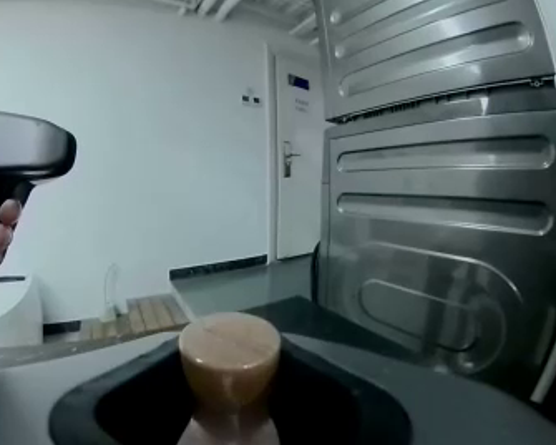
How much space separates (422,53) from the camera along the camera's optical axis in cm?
37.6

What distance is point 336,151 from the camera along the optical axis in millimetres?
572

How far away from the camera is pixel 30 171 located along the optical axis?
0.238 ft

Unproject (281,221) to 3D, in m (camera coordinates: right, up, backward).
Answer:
(0.032, 0.006, -2.283)

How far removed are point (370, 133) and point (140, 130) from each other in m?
1.583

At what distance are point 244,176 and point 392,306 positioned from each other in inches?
67.16

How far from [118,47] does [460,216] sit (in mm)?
2081

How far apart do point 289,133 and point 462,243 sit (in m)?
2.045

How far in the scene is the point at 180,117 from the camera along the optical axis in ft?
5.401

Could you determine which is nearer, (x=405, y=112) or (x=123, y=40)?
(x=405, y=112)

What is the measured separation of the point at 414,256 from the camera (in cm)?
44.8

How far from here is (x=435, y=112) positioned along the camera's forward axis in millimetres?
383

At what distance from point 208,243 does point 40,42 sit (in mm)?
1941

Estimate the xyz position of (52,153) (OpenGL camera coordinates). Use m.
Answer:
(-0.094, 0.029, -0.077)

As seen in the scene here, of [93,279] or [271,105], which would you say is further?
[271,105]

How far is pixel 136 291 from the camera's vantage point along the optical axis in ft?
5.320

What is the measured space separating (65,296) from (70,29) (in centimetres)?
189.2

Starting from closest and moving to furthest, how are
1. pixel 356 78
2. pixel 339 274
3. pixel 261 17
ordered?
pixel 356 78, pixel 339 274, pixel 261 17

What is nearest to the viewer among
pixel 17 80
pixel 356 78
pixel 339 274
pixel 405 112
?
pixel 405 112

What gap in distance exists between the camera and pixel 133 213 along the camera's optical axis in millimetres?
1541

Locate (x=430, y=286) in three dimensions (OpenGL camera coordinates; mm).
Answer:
(277, -115, -423)

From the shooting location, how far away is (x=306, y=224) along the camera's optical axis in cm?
246.3

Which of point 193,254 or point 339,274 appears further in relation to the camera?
point 193,254
